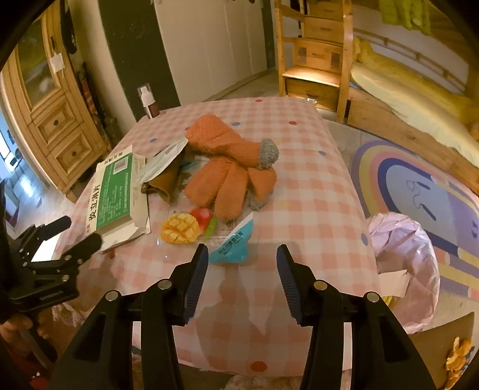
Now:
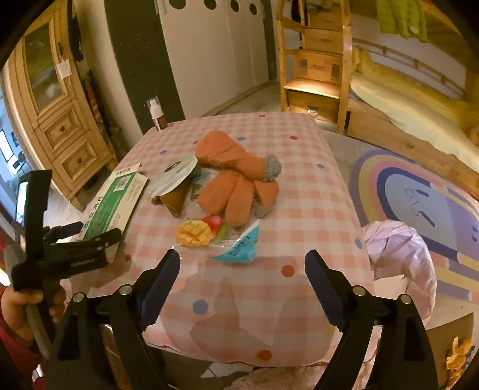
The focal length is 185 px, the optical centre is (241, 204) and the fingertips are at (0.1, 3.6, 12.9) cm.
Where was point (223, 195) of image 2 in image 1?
[213, 185]
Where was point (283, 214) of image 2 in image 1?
[281, 205]
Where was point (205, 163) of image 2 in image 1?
[195, 150]
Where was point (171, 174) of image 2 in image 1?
[158, 158]
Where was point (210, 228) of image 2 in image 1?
[198, 222]
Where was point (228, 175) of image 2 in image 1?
[220, 162]
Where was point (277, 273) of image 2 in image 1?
[274, 274]
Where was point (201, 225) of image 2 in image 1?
[188, 219]
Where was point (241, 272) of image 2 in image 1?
[233, 273]
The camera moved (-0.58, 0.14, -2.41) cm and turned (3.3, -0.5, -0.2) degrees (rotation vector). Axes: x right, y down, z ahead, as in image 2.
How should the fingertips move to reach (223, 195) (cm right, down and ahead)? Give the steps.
In image 1: (213, 185)
Lens distortion: small
Without the rotation = (213, 185) rotated by (-3.3, 0.5, 0.2) degrees = (215, 196)
Parallax in x = 215 - 223 = -8 px, too small to triangulate
Depth ≈ 20.4 cm
Right of the camera = (x - centre x) × depth / focal length = (223 - 241) × 20.4 / 185 = -2.0 cm
Down from the camera = (y - centre y) × depth / focal length = (195 - 204) × 20.4 / 185 = -1.0 cm
From the fingertips = (right, down, depth) - fingertips = (-2.0, -1.0, 20.4) - (0.1, 3.6, 12.9) = (-2.1, -4.6, 7.5) cm
Would the fingertips close on that exact spot? no
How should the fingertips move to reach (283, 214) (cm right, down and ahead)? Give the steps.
In image 1: (281, 205)
Lens distortion: small
Without the rotation = (281, 205) rotated by (-3.3, 0.5, 0.2) degrees = (283, 216)
Parallax in y = 216 - 214 = 2 px, too small to triangulate
Depth ≈ 20.9 cm
Right of the camera = (x - centre x) × depth / focal length = (283 - 241) × 20.9 / 185 = 4.7 cm
Down from the camera = (y - centre y) × depth / focal length = (214 - 204) × 20.9 / 185 = 1.1 cm
From the fingertips = (right, down, depth) - fingertips = (4.7, 1.1, 20.9) - (0.1, 3.6, 12.9) = (4.6, -2.5, 8.0) cm
Would the fingertips close on that exact spot? no
